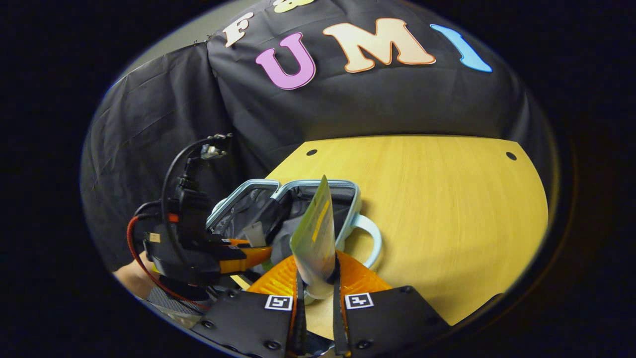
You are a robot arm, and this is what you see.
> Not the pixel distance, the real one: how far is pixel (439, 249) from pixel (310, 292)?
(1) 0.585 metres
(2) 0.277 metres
(2)
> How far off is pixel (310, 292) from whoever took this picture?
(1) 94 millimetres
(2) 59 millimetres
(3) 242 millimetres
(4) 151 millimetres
(1)
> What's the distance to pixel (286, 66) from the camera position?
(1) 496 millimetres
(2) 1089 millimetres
(1)
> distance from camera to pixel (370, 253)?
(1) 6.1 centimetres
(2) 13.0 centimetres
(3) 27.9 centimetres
(3)
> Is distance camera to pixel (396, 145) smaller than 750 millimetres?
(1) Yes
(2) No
(1)
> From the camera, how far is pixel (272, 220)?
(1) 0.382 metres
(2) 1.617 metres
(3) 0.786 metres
(1)
